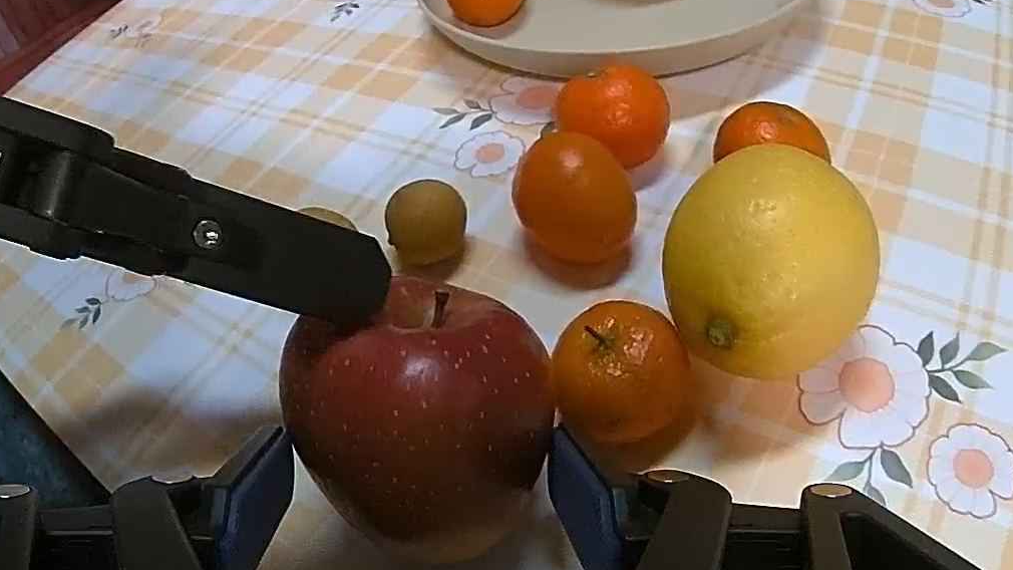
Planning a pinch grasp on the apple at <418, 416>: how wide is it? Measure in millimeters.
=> 51 millimetres.
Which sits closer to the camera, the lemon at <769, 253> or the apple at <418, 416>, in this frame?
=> The apple.
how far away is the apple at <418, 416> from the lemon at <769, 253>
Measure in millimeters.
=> 88 millimetres.
